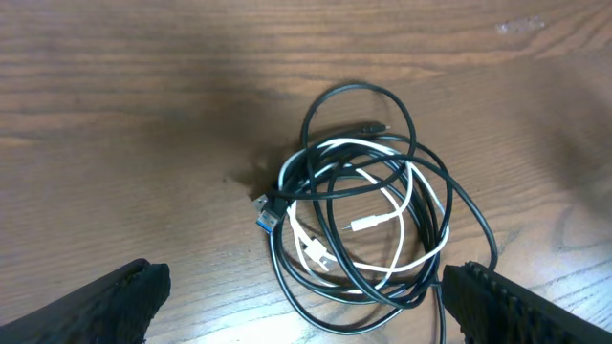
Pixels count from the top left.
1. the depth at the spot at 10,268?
Roughly 20.0 cm.
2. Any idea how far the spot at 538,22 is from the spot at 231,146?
Approximately 41.8 cm.
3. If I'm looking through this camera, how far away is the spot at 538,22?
39.2 cm from the camera.
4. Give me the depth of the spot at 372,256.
27.0 cm.
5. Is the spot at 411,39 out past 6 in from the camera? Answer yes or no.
yes
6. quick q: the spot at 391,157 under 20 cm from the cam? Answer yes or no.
no
